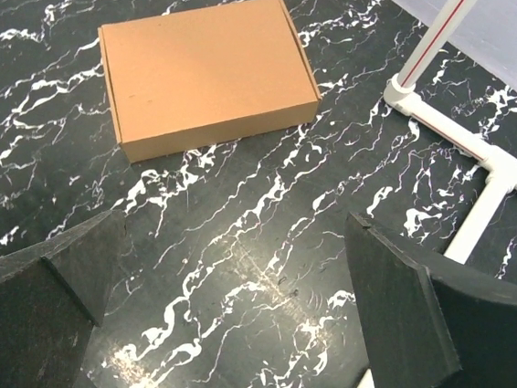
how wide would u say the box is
about 26 cm
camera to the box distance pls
about 52 cm
